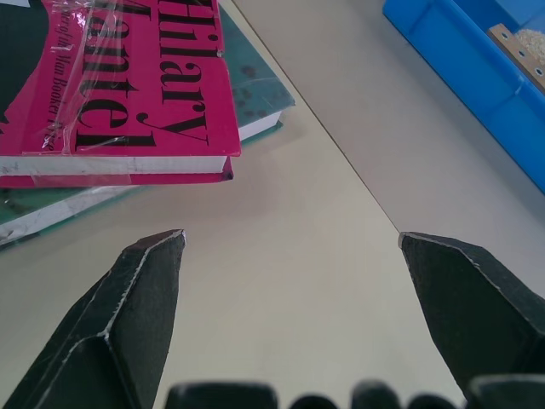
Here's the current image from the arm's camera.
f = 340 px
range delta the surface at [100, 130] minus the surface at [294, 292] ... -6 centimeters
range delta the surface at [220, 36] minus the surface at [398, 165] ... -8 centimeters
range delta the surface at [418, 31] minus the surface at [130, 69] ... 17 centimeters
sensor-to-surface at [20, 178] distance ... 16 centimeters
